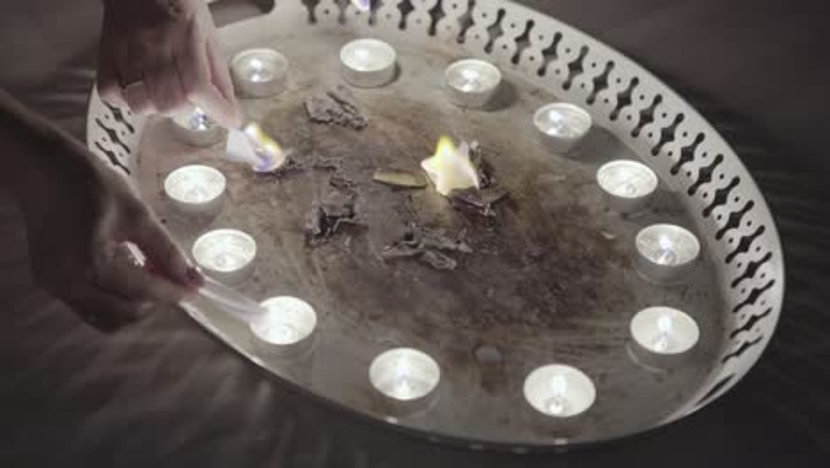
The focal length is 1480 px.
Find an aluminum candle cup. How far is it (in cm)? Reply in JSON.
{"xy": [559, 390], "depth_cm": 81.9}
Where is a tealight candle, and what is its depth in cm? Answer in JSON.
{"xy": [405, 374], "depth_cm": 81.8}
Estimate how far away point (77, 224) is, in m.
0.750
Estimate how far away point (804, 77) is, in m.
1.019
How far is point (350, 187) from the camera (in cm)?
92.3
